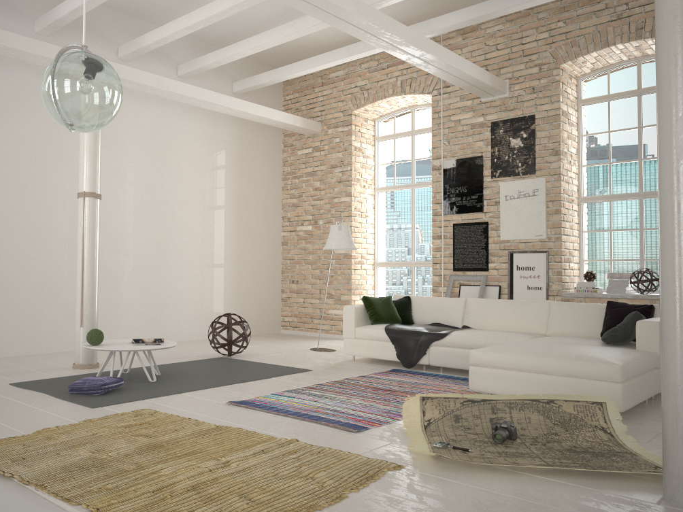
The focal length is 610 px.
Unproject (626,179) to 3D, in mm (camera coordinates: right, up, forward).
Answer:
(3589, 974, 8308)

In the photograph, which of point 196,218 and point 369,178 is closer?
point 196,218

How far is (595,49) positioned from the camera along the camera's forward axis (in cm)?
788

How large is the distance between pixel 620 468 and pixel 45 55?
6.62m

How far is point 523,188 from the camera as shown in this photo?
833 cm

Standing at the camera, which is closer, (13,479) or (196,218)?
(13,479)

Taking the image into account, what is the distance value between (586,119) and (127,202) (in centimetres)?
637

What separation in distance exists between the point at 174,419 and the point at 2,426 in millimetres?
1139

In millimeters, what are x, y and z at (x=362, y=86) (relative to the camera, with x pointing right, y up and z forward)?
(325, 2763, 9971)

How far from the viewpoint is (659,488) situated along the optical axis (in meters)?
3.21

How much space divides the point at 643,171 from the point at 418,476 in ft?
21.0

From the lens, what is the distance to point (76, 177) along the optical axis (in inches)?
304

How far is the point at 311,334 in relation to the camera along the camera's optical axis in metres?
10.4

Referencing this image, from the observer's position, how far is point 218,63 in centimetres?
862

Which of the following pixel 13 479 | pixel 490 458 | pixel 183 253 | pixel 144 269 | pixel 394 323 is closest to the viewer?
pixel 13 479

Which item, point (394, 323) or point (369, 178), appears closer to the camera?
point (394, 323)

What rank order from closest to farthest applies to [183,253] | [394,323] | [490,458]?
[490,458], [394,323], [183,253]

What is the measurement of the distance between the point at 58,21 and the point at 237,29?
289 centimetres

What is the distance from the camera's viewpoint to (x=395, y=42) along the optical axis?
6.52 m

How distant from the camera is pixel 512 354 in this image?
5094 mm

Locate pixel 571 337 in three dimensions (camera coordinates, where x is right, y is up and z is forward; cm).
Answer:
(221, -79, 626)

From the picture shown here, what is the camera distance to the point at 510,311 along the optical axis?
23.0 feet

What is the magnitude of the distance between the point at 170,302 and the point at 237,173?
254cm
